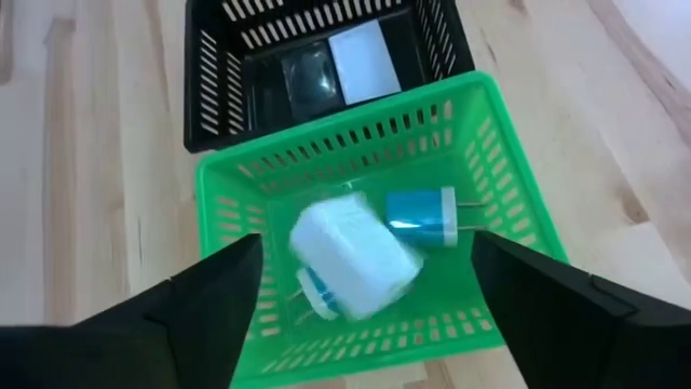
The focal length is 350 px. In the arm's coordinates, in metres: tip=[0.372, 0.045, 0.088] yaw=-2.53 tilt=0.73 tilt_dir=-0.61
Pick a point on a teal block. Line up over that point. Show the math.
Teal block: pixel (423, 215)
Spot straight below the gripper: (404, 271)
Error right in the image ≈ 0.010 m
Error up in the image ≈ 0.026 m
Image right, in the arm's axes = (cos(yaw), sin(yaw)) = (cos(-2.53), sin(-2.53)) = (-0.819, -0.574)
Image up, in the arm's axes = (-sin(yaw), cos(yaw)) = (0.574, -0.819)
Move = error right × image right + error up × image up = 0.010 × (-0.819, -0.574) + 0.026 × (0.574, -0.819) = (0.007, -0.027) m
New position = tip + move = (0.372, 0.045) + (0.007, -0.027) = (0.379, 0.018) m
Length of the move = √(0.007² + (-0.027)²) = 0.028 m
Lined up to begin with (within 0.02 m)? 0.028 ≥ 0.02, so no
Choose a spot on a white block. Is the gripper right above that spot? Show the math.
White block: pixel (354, 257)
Spot straight below the gripper: (404, 271)
Error right in the image ≈ -0.023 m
Error up in the image ≈ 0.006 m
Image right, in the arm's axes = (cos(yaw), sin(yaw)) = (cos(-2.53), sin(-2.53)) = (-0.819, -0.574)
Image up, in the arm's axes = (-sin(yaw), cos(yaw)) = (0.574, -0.819)
Move = error right × image right + error up × image up = -0.023 × (-0.819, -0.574) + 0.006 × (0.574, -0.819) = (0.022, 0.008) m
New position = tip + move = (0.372, 0.045) + (0.022, 0.008) = (0.394, 0.053) m
Length of the move = √(0.022² + 0.008²) = 0.023 m
Lined up (within 0.02 m)? 0.023 ≥ 0.02, so no
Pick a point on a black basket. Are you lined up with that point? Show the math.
Black basket: pixel (211, 97)
Spot straight below the gripper: (404, 271)
Error right in the image ≈ -0.112 m
Error up in the image ≈ 0.107 m
Image right, in the arm's axes = (cos(yaw), sin(yaw)) = (cos(-2.53), sin(-2.53)) = (-0.819, -0.574)
Image up, in the arm's axes = (-sin(yaw), cos(yaw)) = (0.574, -0.819)
Move = error right × image right + error up × image up = -0.112 × (-0.819, -0.574) + 0.107 × (0.574, -0.819) = (0.153, -0.023) m
New position = tip + move = (0.372, 0.045) + (0.153, -0.023) = (0.525, 0.022) m
Length of the move = √(0.153² + (-0.023)²) = 0.155 m
Lined up (within 0.02 m)? 0.155 ≥ 0.02, so no
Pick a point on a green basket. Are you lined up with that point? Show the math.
Green basket: pixel (233, 175)
Spot straight below the gripper: (404, 271)
Error right in the image ≈ -0.089 m
Error up in the image ≈ 0.053 m
Image right, in the arm's axes = (cos(yaw), sin(yaw)) = (cos(-2.53), sin(-2.53)) = (-0.819, -0.574)
Image up, in the arm's axes = (-sin(yaw), cos(yaw)) = (0.574, -0.819)
Move = error right × image right + error up × image up = -0.089 × (-0.819, -0.574) + 0.053 × (0.574, -0.819) = (0.103, 0.008) m
New position = tip + move = (0.372, 0.045) + (0.103, 0.008) = (0.475, 0.053) m
Length of the move = √(0.103² + 0.008²) = 0.103 m
Lined up (within 0.02 m)? 0.103 ≥ 0.02, so no
